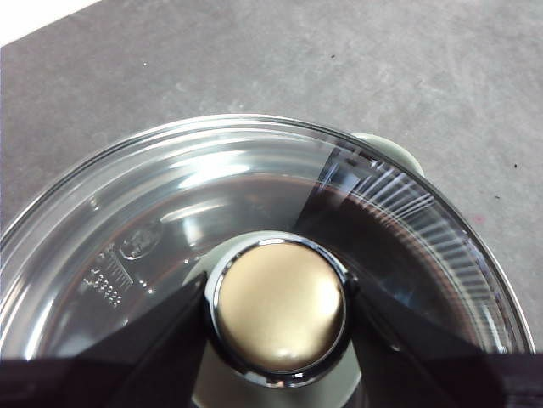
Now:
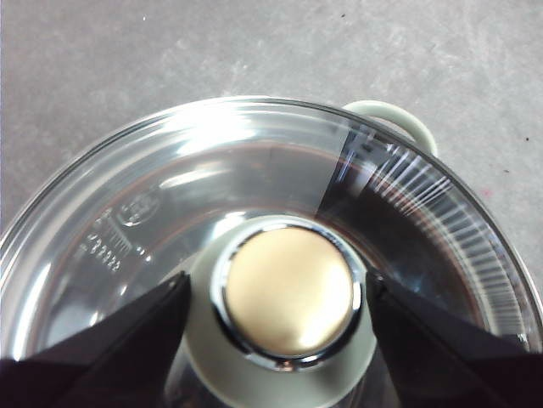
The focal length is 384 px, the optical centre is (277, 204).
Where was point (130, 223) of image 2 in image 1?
[131, 257]
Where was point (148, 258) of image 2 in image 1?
[148, 292]
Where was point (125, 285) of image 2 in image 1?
[126, 318]
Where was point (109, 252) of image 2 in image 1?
[111, 286]
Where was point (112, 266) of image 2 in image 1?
[113, 300]
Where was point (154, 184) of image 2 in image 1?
[155, 218]
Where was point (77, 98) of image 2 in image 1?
[81, 139]
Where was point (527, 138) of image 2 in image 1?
[515, 165]
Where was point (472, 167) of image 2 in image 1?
[463, 193]
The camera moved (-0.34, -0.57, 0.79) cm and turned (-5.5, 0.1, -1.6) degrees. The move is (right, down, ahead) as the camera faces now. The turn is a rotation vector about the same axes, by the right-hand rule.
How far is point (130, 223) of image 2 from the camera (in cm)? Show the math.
Match in image 1: (131, 257)
Lens distortion: small
Without the rotation = (131, 257) rotated by (5.5, -0.1, 1.6) degrees = (131, 216)
Shift in y = 216 - 223 = -7 px, too small to triangulate
Depth ~ 21.5 cm
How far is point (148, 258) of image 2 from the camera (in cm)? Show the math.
Match in image 1: (148, 292)
Lens distortion: small
Without the rotation = (148, 292) rotated by (5.5, -0.1, 1.6) degrees = (148, 250)
Shift in y = 250 - 258 = -8 px, too small to triangulate
Depth ~ 23.1 cm
